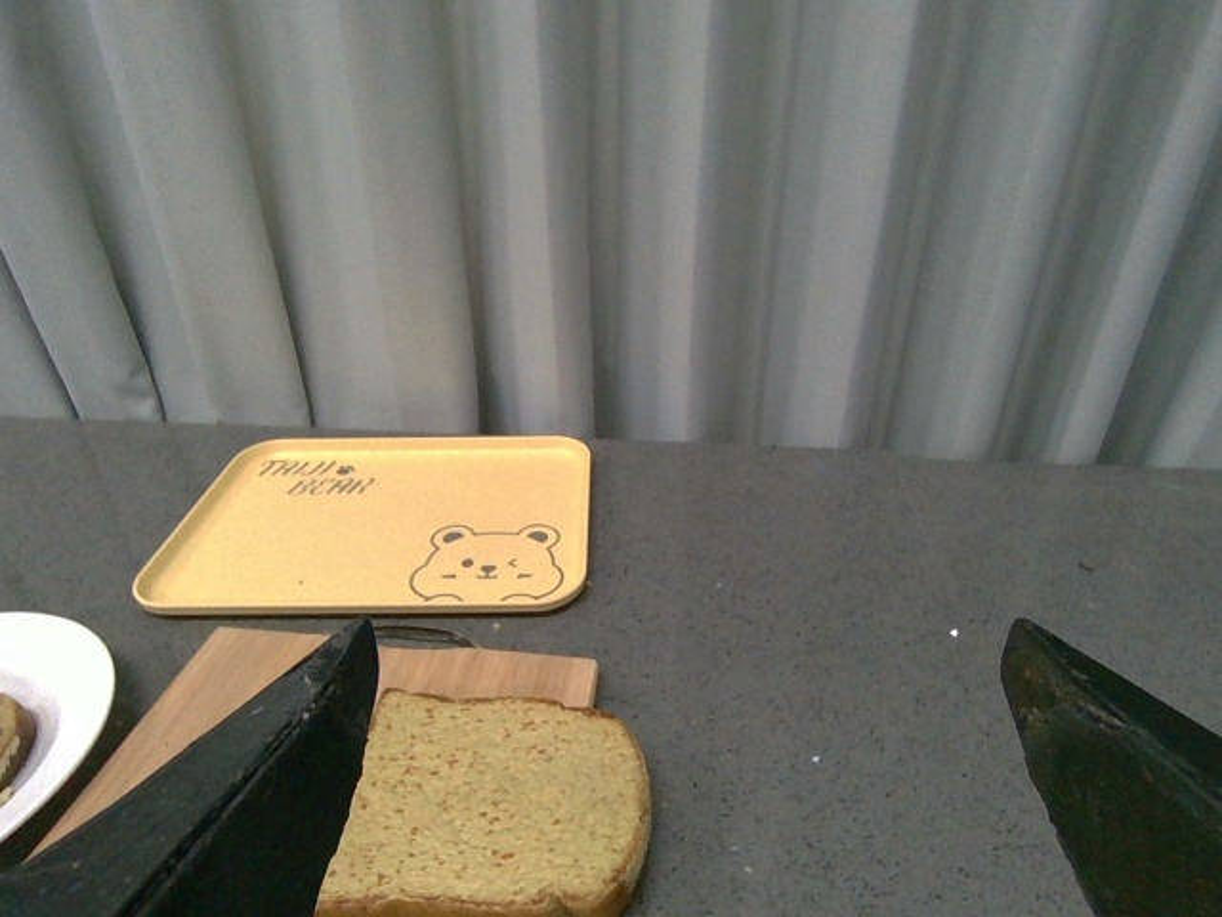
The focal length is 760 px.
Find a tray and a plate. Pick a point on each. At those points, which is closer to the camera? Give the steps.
Tray: pixel (451, 524), depth: about 59.9 cm
Plate: pixel (58, 669), depth: about 43.3 cm
Depths: 43.3 < 59.9
Closer: plate
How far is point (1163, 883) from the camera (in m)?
0.07
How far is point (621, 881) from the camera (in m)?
0.32
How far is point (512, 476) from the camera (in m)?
0.66
